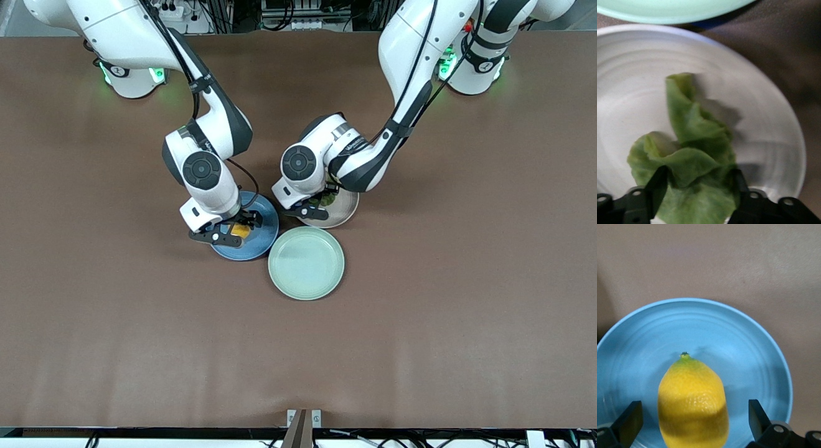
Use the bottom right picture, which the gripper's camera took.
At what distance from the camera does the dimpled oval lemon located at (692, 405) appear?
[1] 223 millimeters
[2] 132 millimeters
2

